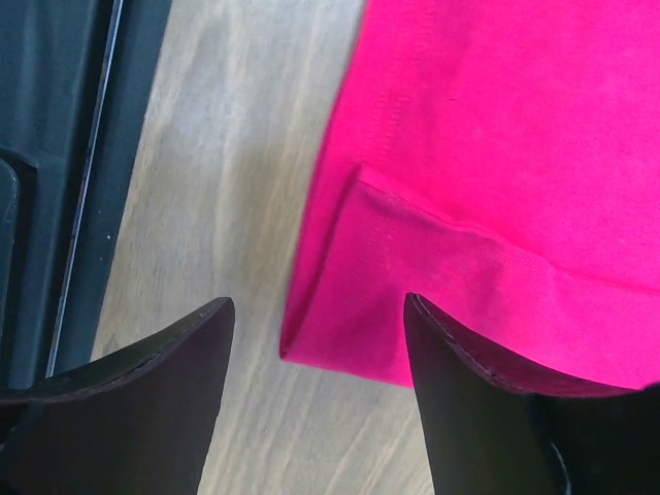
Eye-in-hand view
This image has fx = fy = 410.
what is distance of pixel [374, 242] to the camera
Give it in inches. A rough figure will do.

6 inches

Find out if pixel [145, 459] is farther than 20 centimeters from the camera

Nope

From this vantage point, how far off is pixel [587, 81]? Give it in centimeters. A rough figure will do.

15 centimeters

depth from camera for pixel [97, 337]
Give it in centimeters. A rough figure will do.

17 centimeters

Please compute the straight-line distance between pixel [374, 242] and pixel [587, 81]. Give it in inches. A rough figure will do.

4 inches

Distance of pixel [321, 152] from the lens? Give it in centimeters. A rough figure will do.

15 centimeters

